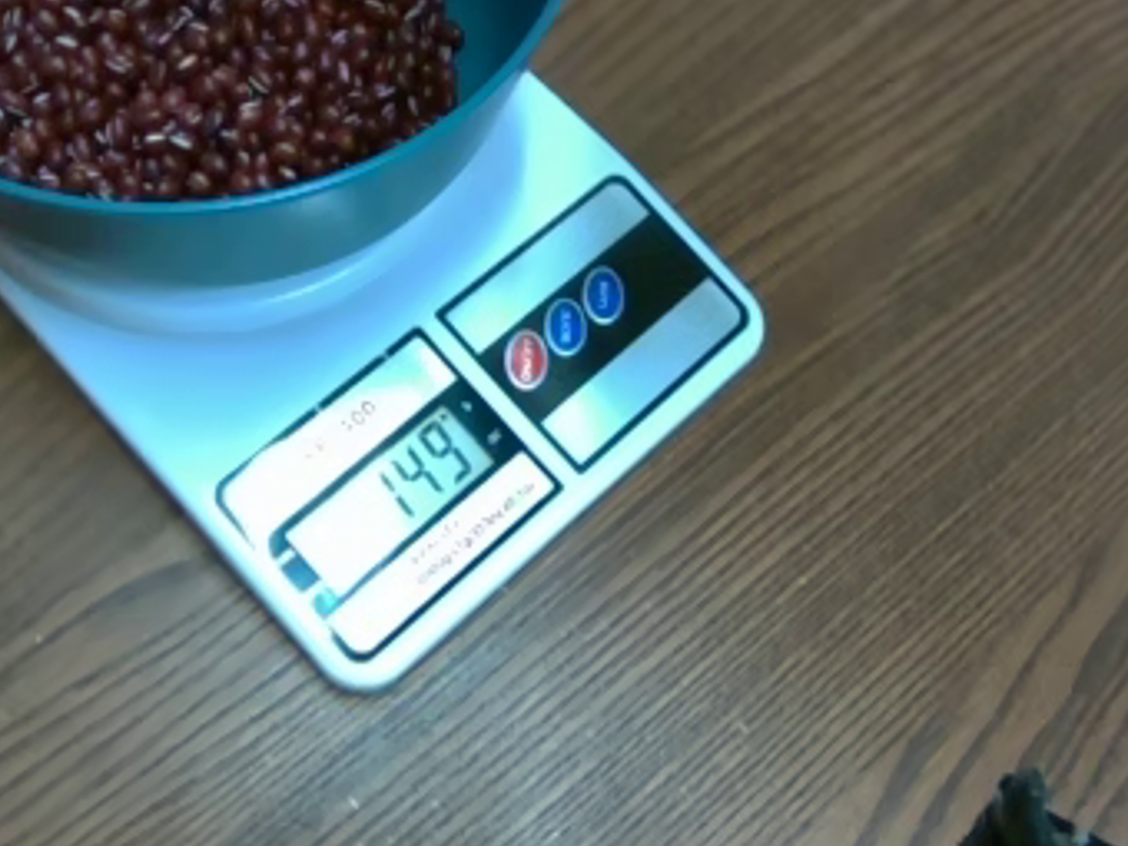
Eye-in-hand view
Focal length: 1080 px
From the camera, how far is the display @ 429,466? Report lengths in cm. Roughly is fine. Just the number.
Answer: 27
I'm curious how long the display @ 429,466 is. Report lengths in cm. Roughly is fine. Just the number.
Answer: 5
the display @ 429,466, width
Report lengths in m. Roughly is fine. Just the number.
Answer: 0.02
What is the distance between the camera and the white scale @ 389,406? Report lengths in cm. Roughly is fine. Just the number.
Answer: 27
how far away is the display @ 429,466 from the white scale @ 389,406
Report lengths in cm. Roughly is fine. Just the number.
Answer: 2
